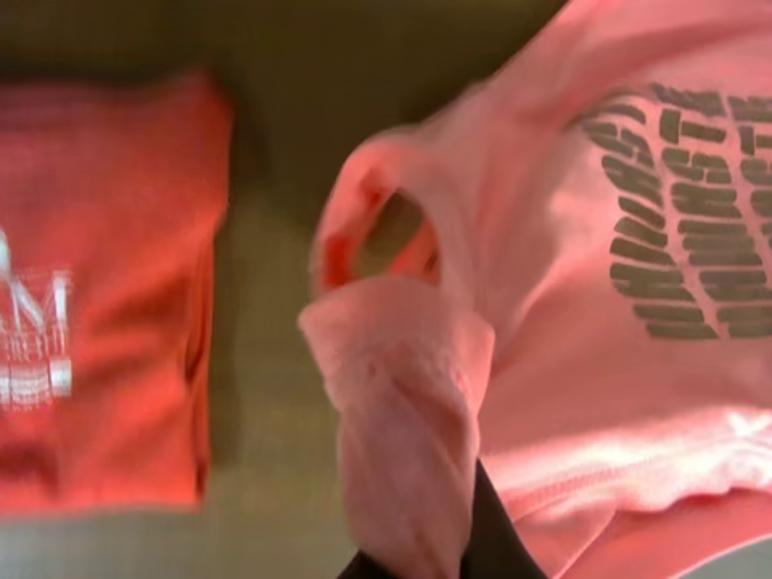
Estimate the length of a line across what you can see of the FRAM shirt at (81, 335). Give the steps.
True size ≈ 22.4 cm
Opposite edges: (81, 87), (81, 509)
Size in pixels = 509 - 87 = 422 px
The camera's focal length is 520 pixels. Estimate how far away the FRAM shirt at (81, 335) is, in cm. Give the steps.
Distance = focal length × true size / size in pixels = 520 × 22.4 / 422 = 27.6 cm
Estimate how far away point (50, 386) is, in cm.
27.4
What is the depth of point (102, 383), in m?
0.278
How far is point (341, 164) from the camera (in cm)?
33.1
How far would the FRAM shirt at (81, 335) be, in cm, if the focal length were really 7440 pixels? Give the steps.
Distance = focal length × true size / size in pixels = 7440 × 22.4 / 422 = 394.9 cm
